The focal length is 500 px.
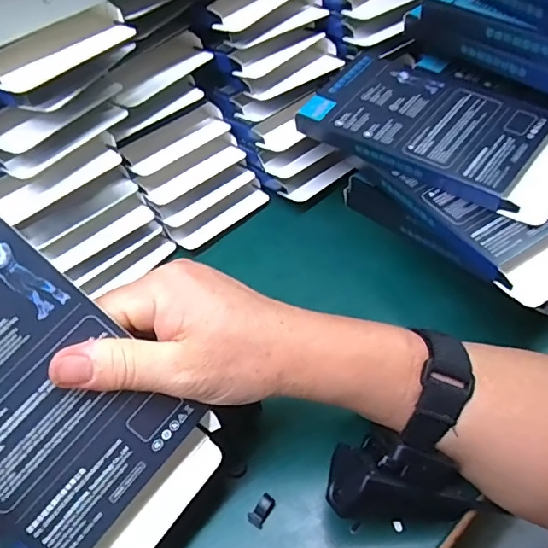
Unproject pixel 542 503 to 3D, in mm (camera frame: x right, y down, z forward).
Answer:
(141, 121, 263)

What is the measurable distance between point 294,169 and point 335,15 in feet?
0.453

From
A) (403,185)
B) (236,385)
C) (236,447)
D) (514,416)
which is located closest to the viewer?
(236,385)

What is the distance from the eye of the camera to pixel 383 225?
1.385 feet

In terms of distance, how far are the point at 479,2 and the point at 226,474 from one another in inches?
14.90

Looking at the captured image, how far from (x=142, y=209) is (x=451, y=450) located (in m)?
0.284

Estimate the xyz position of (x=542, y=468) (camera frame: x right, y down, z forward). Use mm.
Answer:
(135, 98, 252)

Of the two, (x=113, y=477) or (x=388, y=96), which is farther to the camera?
(x=388, y=96)

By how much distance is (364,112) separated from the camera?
382mm

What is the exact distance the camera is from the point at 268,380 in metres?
0.228

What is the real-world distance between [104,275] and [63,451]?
200 mm

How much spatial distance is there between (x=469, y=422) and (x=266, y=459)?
127mm

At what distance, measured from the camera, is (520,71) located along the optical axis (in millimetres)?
365

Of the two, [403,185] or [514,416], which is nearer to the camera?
[514,416]

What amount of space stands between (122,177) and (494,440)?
31.7 cm

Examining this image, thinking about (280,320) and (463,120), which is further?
(463,120)

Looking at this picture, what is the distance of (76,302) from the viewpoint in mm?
221

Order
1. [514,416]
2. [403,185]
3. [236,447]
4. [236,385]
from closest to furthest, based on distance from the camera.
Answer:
[236,385]
[514,416]
[236,447]
[403,185]

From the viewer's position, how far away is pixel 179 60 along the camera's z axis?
0.408 metres

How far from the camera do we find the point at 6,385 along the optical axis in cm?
20.9

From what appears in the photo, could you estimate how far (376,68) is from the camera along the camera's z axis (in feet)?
1.358

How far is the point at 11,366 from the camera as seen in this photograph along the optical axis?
0.210 metres

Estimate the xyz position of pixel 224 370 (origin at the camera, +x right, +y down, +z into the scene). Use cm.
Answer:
(-2.2, 4.3, 22.1)
